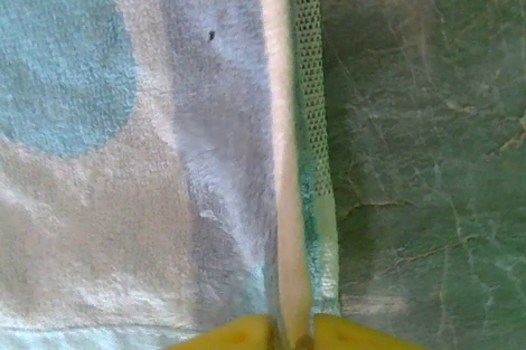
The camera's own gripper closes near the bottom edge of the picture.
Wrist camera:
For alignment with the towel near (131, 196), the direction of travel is left.
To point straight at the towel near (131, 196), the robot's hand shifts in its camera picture up.
